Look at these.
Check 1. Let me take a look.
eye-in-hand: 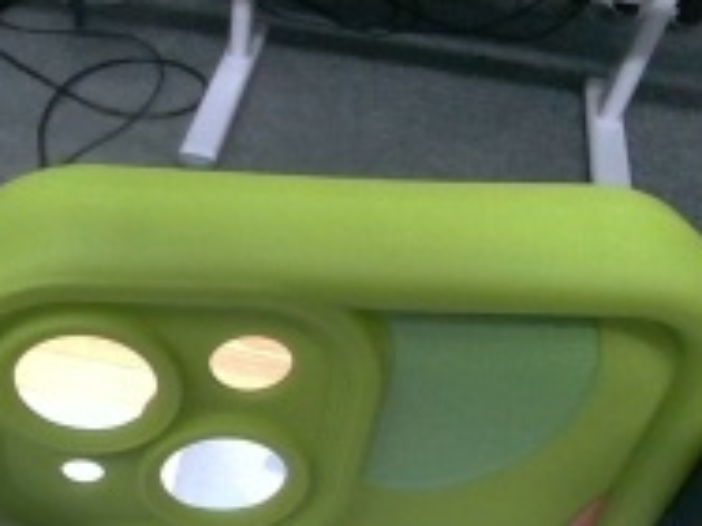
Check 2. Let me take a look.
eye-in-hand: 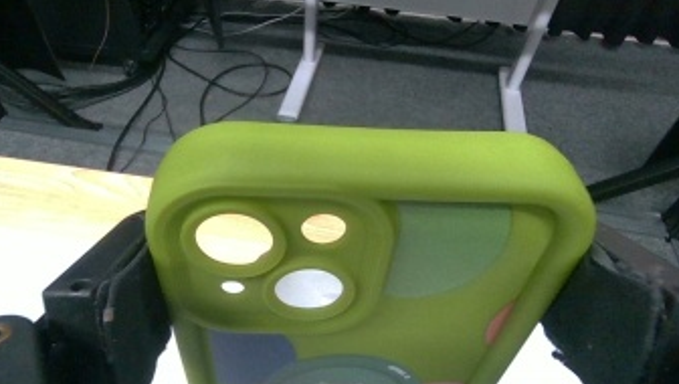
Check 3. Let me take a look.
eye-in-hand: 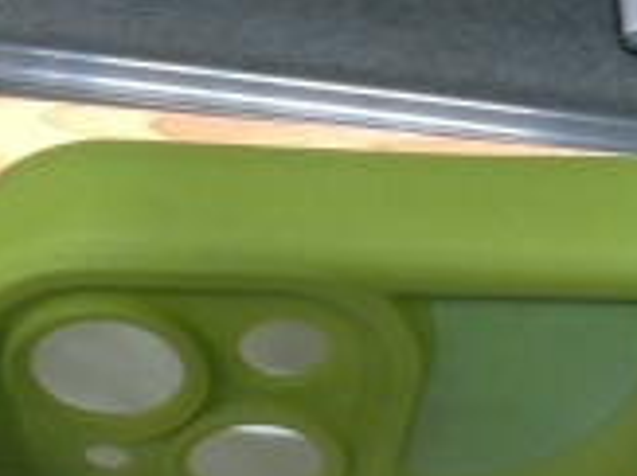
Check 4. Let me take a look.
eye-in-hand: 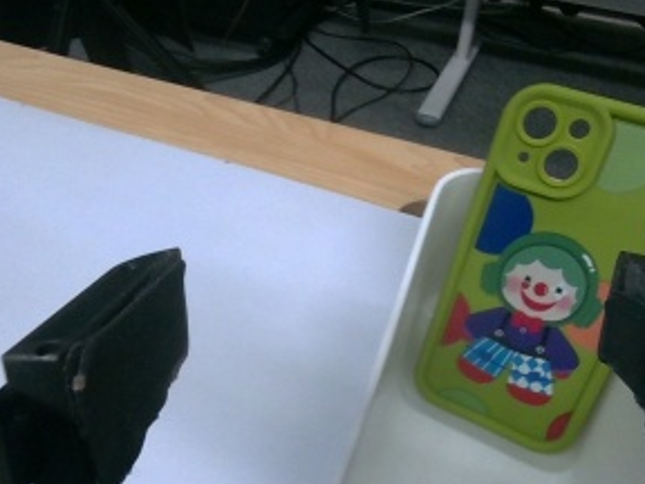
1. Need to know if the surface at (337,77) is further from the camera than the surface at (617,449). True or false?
true
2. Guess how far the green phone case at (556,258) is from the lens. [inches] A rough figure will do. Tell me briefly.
That's 8 inches.
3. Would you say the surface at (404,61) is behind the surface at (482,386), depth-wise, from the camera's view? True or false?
true
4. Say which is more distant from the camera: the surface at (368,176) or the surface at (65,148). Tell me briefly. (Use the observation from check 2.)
The surface at (65,148), by depth.
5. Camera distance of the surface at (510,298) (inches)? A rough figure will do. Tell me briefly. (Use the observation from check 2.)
Its depth is about 3 inches.
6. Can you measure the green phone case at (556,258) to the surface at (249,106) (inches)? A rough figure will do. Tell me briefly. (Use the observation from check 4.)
Around 13 inches, point to point.
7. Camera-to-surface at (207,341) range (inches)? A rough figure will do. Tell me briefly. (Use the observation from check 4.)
About 11 inches from the camera.
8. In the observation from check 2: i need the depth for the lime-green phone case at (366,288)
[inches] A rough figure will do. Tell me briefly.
Its depth is about 3 inches.
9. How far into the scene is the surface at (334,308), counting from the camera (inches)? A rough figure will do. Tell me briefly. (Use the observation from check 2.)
3 inches from the camera.
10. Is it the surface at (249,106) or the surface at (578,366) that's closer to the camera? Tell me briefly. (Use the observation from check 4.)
Going with the surface at (578,366).
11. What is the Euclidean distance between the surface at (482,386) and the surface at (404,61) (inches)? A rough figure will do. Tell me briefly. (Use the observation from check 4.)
It comes to 62 inches.
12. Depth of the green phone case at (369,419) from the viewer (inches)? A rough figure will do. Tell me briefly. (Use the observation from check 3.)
Somewhere near 3 inches.
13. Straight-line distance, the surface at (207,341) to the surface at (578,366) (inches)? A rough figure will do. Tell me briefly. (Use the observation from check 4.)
Straight line: 7 inches.
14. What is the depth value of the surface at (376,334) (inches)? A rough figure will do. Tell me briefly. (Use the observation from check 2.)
It's roughly 3 inches from the lens.
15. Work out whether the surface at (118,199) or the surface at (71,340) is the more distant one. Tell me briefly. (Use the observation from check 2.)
The surface at (118,199), it's more distant.
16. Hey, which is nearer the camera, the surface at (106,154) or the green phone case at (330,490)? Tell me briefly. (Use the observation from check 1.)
Pretty sure it's the green phone case at (330,490).
